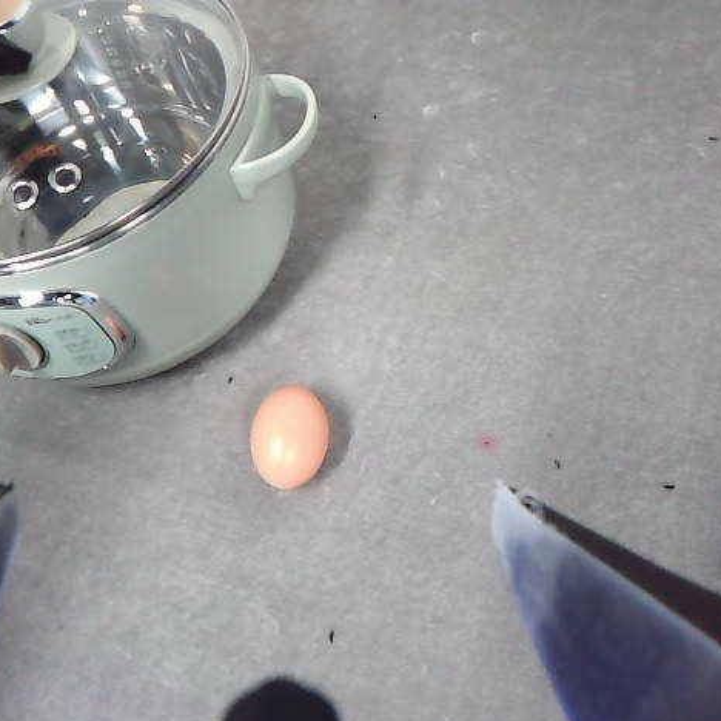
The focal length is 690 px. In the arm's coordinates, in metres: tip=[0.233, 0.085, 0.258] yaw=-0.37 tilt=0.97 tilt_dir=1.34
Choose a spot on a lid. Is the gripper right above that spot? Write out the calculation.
Lid: pixel (5, 173)
Where the gripper would land: (366, 698)
Offset right in the picture: about -0.218 m
Offset up in the picture: about 0.318 m
Picture right, in the arm's axes = (cos(yaw), sin(yaw)) = (cos(-0.37), sin(-0.37)) = (0.932, -0.362)
Picture up, in the arm's axes = (-sin(yaw), cos(yaw)) = (0.362, 0.932)
Move = offset right * picture right + offset up * picture up = -0.218 * (0.932, -0.362) + 0.318 * (0.362, 0.932) = (-0.088, 0.375) m
New position = tip + move = (0.233, 0.085) + (-0.088, 0.375) = (0.145, 0.460) m
Distance to move = sqrt((-0.088)^2 + 0.375^2) = 0.385 m
Lined up (within 0.02 m)? 0.385 >= 0.02, so no
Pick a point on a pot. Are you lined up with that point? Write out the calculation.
Pot: pixel (83, 214)
Where the gripper would land: (366, 698)
Offset right in the picture: about -0.177 m
Offset up in the picture: about 0.310 m
Picture right, in the arm's axes = (cos(yaw), sin(yaw)) = (cos(-0.37), sin(-0.37)) = (0.932, -0.362)
Picture up, in the arm's axes = (-sin(yaw), cos(yaw)) = (0.362, 0.932)
Move = offset right * picture right + offset up * picture up = -0.177 * (0.932, -0.362) + 0.310 * (0.362, 0.932) = (-0.053, 0.353) m
New position = tip + move = (0.233, 0.085) + (-0.053, 0.353) = (0.180, 0.438) m
Distance to move = sqrt((-0.053)^2 + 0.353^2) = 0.357 m
Lined up (within 0.02 m)? 0.357 >= 0.02, so no
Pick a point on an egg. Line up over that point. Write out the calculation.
Egg: pixel (288, 430)
Where the gripper would land: (366, 698)
Offset right in the picture: about -0.030 m
Offset up in the picture: about 0.125 m
Picture right, in the arm's axes = (cos(yaw), sin(yaw)) = (cos(-0.37), sin(-0.37)) = (0.932, -0.362)
Picture up, in the arm's axes = (-sin(yaw), cos(yaw)) = (0.362, 0.932)
Move = offset right * picture right + offset up * picture up = -0.030 * (0.932, -0.362) + 0.125 * (0.362, 0.932) = (0.017, 0.127) m
New position = tip + move = (0.233, 0.085) + (0.017, 0.127) = (0.250, 0.212) m
Distance to move = sqrt(0.017^2 + 0.127^2) = 0.128 m
Already lined up (within 0.02 m)? 0.128 >= 0.02, so no
